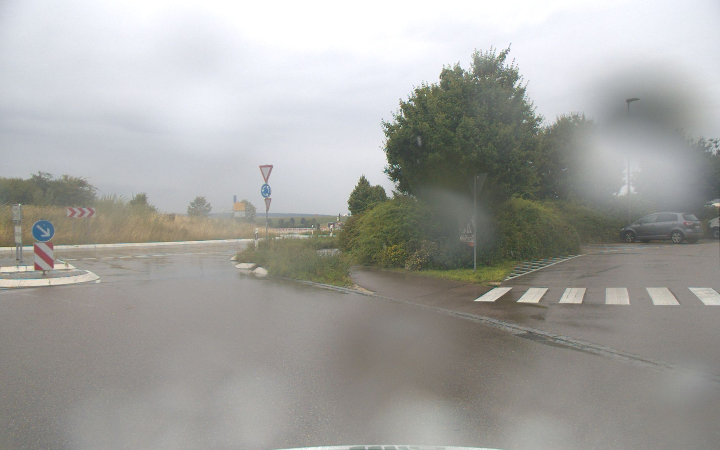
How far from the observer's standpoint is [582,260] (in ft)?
64.5

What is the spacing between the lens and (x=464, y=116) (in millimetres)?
17861

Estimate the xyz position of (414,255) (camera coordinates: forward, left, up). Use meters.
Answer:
(20.29, -1.64, -1.08)

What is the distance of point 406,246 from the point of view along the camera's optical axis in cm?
2094

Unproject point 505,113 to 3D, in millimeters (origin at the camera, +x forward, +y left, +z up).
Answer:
(17394, -4006, 2958)

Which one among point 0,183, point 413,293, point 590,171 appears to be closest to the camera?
point 413,293

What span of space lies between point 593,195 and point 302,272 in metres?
24.1

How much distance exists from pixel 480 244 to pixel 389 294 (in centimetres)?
640

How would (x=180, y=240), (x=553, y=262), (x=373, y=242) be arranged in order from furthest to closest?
(x=180, y=240), (x=373, y=242), (x=553, y=262)

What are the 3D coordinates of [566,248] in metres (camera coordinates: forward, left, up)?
(22.44, -7.44, -0.95)

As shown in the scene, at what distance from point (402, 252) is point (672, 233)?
18.0 meters

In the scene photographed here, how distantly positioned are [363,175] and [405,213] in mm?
54690

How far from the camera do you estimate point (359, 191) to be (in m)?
75.6

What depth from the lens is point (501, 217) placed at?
21.1 meters

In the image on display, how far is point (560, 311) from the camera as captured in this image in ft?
33.2

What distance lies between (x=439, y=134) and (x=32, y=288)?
12019mm

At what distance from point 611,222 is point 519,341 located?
29282 millimetres

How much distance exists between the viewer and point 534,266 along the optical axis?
2135cm

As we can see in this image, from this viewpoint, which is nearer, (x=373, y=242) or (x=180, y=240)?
(x=373, y=242)

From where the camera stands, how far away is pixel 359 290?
1420 cm

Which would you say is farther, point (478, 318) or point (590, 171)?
point (590, 171)

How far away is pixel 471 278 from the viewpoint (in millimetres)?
15729

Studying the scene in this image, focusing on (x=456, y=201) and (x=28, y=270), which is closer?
(x=456, y=201)
